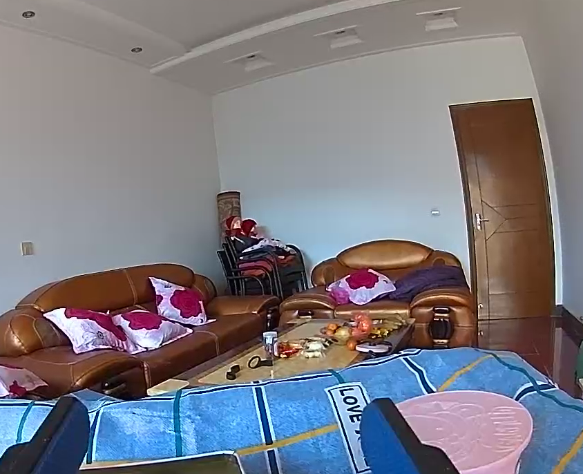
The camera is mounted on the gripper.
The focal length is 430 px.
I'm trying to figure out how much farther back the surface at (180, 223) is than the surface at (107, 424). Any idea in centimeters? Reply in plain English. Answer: The surface at (180, 223) is farther by 365 centimetres.
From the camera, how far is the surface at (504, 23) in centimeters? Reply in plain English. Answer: Maybe 343 centimetres.
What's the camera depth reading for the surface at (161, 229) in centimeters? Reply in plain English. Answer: Around 371 centimetres.
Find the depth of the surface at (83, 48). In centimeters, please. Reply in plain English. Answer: I'd estimate 306 centimetres.
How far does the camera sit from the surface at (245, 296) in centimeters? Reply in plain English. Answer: That's 367 centimetres.
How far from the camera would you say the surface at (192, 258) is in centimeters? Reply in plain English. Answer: Depth: 405 centimetres.
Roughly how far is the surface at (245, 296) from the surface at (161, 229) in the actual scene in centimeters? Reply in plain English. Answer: Just about 98 centimetres.
